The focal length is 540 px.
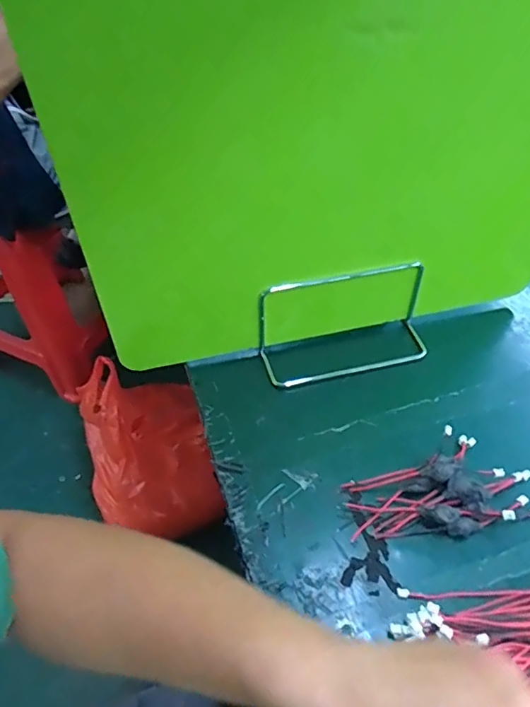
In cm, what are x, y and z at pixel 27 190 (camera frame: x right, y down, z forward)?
(-50.6, -34.6, 114.9)

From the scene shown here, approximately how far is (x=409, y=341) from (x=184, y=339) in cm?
21.8

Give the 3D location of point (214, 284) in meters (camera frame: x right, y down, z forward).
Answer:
(-0.048, -0.065, 0.508)

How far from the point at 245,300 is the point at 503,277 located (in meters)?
0.242

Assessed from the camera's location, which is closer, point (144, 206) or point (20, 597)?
point (20, 597)

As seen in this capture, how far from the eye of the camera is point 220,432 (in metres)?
0.445

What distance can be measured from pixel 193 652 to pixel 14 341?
43.37 inches

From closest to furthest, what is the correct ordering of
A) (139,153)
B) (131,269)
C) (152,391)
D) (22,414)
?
(139,153)
(131,269)
(152,391)
(22,414)

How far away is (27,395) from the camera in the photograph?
131.1cm

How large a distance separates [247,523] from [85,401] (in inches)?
28.44

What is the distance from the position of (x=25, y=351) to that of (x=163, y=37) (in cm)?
113.0

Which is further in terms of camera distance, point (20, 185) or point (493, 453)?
point (20, 185)

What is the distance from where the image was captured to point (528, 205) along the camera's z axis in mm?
440

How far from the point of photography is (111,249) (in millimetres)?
411

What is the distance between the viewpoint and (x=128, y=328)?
0.491 metres

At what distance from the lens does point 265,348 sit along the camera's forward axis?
0.494 metres

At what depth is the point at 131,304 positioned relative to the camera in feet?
1.549

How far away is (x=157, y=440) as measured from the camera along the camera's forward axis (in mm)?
921

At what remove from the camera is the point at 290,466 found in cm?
42.3

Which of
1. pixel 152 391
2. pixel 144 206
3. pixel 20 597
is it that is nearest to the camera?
pixel 20 597

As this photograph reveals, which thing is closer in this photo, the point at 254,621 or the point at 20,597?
the point at 254,621

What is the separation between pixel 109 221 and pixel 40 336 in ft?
3.030

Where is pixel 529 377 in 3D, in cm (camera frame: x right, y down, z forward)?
(23.6, 2.2, 48.3)
